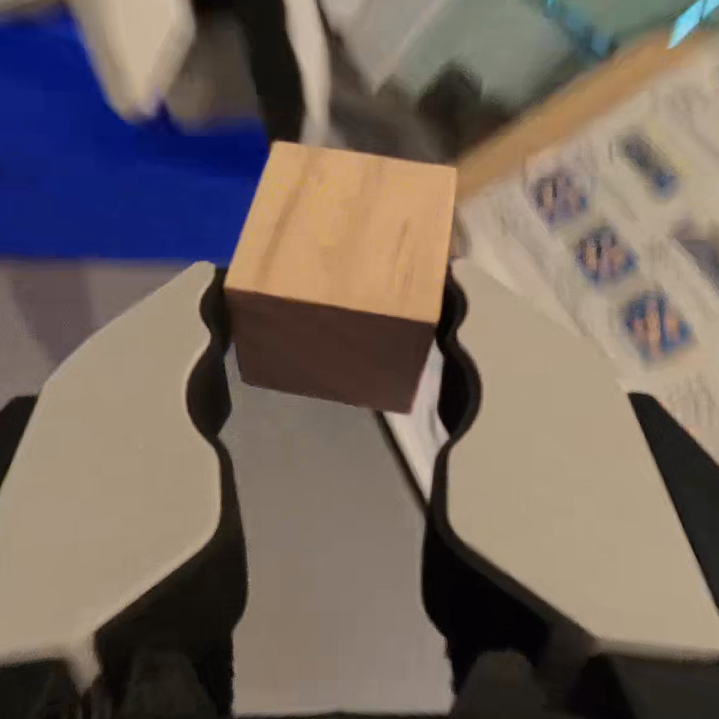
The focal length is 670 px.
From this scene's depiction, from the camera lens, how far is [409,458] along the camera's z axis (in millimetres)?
525

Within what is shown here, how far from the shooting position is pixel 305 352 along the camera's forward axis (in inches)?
5.14

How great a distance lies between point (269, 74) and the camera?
0.627 feet

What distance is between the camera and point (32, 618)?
67mm

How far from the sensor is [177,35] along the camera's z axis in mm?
136

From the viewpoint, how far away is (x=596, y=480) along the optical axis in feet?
0.271

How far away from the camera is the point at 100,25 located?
127mm

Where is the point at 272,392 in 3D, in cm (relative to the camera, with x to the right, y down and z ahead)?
(-6.3, 1.9, 47.5)

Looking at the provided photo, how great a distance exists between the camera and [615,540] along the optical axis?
7.5cm

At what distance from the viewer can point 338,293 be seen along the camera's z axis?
0.116m

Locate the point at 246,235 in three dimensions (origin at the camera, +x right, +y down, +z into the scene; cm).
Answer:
(-2.1, -2.4, 12.2)
